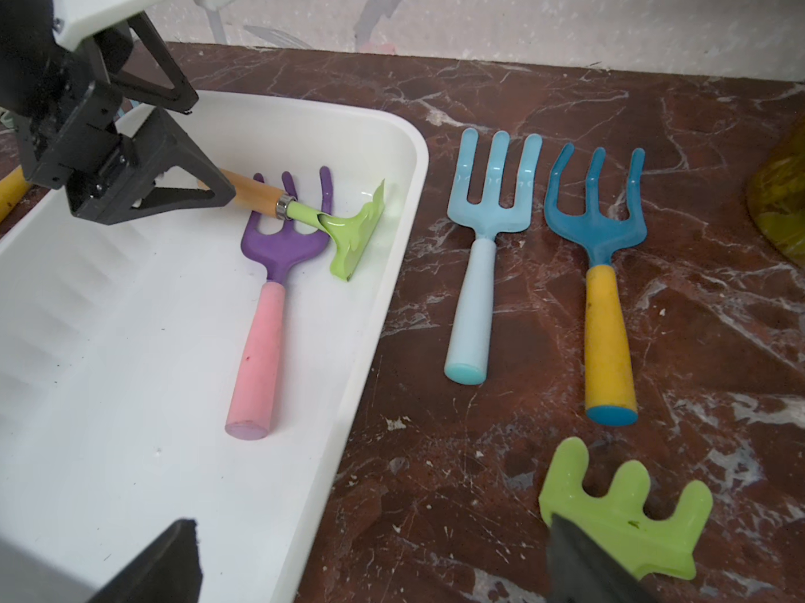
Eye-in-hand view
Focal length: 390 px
need to line up on the light-blue hand fork at 490,218, how much each way Answer: 93 millimeters right, 16 millimeters up
How far is the blue hand fork at 604,235 displaced vertically from the end effector's aim, in the end effector frame? Answer: 9 millimeters up
How far sideways must you move the gripper to be aligned with the blue hand fork at 604,235? Answer: 174 millimeters right
What's the lateral misalignment of the yellow handle at 612,400 relative to the jaws? Answer: 134 millimeters right
